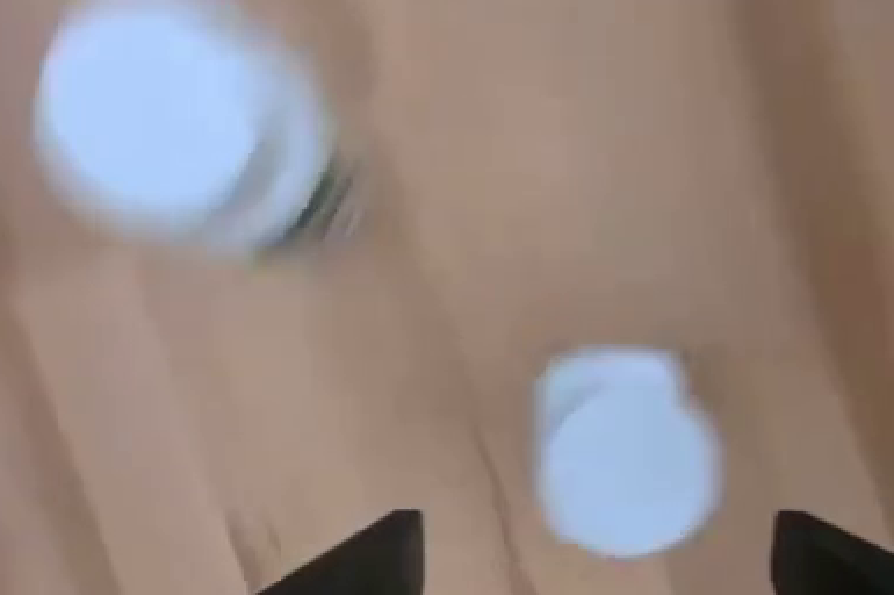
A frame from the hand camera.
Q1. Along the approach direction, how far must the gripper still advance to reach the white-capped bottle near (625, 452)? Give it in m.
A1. Still 0.058 metres.

